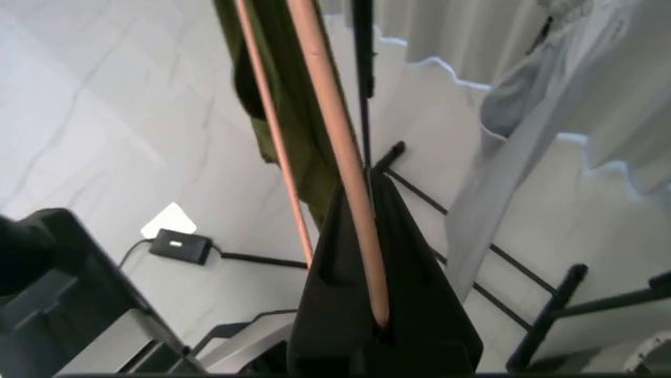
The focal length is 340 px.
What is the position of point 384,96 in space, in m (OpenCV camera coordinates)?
(0.220, -0.403, 1.476)

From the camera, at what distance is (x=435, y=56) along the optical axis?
59.01 inches

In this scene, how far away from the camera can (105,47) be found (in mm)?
1786

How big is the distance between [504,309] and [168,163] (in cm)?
137.1

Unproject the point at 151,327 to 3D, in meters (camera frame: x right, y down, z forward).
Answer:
(-0.214, 0.163, 0.392)

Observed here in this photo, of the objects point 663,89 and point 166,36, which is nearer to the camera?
point 663,89

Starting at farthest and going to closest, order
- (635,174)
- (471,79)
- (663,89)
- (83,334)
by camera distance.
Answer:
(471,79)
(635,174)
(663,89)
(83,334)

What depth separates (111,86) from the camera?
164.8 centimetres

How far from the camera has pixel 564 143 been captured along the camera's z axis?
1.289m

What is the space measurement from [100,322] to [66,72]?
189.3cm

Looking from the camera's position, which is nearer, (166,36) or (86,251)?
(86,251)

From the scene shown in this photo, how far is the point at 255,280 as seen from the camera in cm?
116.3

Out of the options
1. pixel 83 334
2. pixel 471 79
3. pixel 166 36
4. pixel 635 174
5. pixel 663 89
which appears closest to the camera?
pixel 83 334

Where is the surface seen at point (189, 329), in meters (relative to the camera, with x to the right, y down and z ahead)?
(-0.478, 0.465, 1.108)

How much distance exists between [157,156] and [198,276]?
0.578 meters

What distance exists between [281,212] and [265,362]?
550 mm

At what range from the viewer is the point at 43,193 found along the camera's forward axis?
1399 mm

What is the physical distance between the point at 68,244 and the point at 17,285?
6.6 centimetres

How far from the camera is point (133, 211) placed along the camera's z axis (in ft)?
4.343

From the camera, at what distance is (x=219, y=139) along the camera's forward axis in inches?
57.10

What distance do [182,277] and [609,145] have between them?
1532 millimetres

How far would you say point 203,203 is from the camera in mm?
1315

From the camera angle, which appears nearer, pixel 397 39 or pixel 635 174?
pixel 635 174
